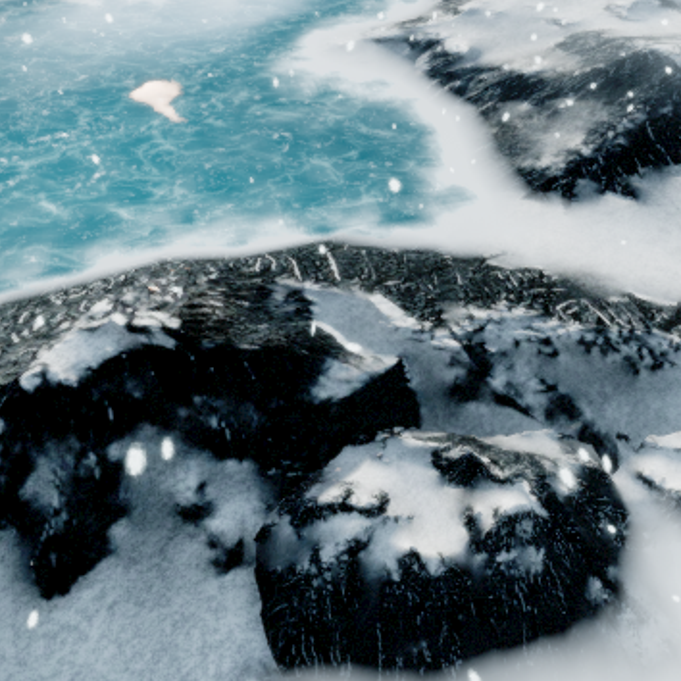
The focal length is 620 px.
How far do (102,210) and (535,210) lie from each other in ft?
15.0

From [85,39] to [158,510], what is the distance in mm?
10122

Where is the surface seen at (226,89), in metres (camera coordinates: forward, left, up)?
(9.32, 1.51, 3.44)

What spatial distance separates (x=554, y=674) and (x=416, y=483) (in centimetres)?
127

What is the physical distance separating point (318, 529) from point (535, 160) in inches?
204

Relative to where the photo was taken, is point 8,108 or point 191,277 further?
point 8,108

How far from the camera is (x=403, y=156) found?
770cm

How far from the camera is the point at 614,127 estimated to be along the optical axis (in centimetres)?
682

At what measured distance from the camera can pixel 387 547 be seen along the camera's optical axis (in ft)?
10.5

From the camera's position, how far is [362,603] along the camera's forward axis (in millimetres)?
3108

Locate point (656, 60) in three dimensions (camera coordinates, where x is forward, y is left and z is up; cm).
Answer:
(722, -376, 327)

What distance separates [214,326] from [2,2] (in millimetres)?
10875

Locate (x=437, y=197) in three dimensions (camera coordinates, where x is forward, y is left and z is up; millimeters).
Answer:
(6879, -1106, 1538)

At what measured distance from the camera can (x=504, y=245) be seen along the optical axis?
589 cm

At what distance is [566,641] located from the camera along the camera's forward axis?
307 cm

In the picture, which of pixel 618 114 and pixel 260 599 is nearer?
pixel 260 599

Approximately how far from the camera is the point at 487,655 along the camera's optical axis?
3.04 meters

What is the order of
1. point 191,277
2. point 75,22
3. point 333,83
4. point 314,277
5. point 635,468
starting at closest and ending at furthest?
point 635,468 < point 191,277 < point 314,277 < point 333,83 < point 75,22

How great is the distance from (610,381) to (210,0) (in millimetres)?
11445

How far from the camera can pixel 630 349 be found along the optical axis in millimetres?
4459

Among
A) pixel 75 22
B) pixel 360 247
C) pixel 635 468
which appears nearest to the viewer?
pixel 635 468

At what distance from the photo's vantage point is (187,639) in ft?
10.3

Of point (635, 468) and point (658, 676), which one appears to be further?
point (635, 468)
